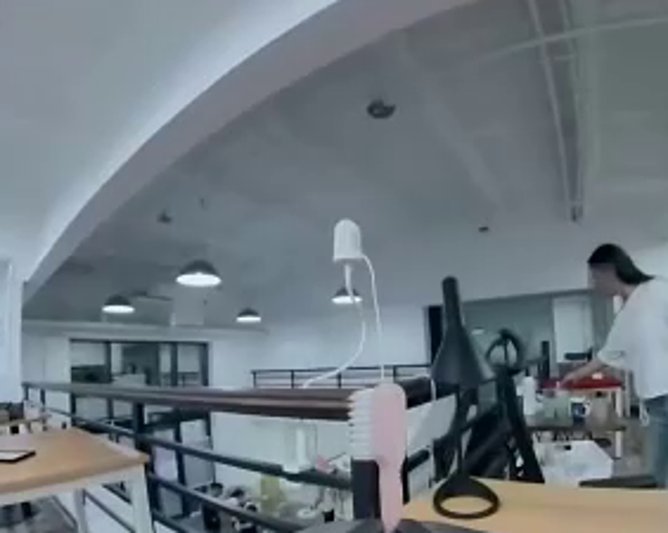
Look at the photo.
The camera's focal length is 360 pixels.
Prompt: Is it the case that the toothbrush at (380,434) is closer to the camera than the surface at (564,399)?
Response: Yes.

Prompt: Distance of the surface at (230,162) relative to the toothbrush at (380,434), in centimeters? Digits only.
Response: 414.1

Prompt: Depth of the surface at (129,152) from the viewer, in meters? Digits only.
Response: 1.824

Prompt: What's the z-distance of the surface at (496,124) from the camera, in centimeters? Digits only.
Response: 338.4

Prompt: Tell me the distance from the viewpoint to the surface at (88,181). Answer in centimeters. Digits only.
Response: 228.5

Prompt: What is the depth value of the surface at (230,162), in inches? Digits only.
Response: 153.7

